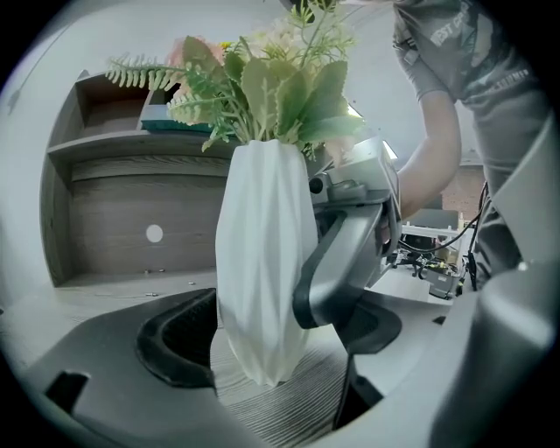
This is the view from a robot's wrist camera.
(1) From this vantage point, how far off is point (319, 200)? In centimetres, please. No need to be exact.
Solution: ~14cm
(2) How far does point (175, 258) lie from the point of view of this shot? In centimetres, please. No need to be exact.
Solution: ~29cm
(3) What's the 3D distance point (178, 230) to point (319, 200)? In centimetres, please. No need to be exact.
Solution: ~34cm
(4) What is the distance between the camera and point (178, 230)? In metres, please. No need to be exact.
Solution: ~0.29m
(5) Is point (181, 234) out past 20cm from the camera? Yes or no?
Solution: Yes
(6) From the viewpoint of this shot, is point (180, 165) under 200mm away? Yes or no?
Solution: No
